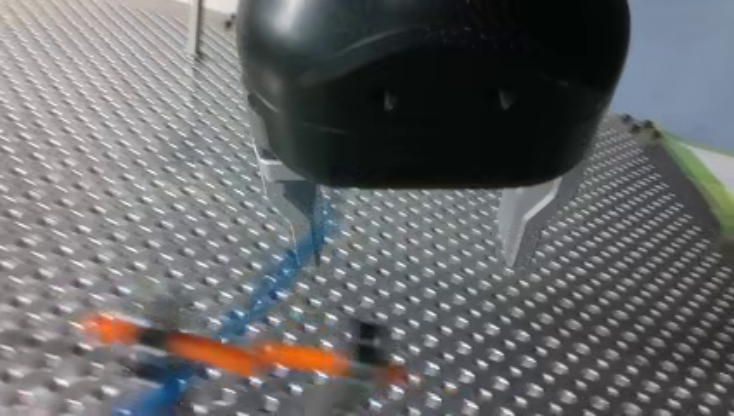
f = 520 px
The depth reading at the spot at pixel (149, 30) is 22.4 inches.
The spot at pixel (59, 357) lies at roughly 9.5 inches from the camera.
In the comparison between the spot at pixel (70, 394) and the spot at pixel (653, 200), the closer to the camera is the spot at pixel (70, 394).
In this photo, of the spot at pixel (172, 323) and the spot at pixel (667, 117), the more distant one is the spot at pixel (667, 117).
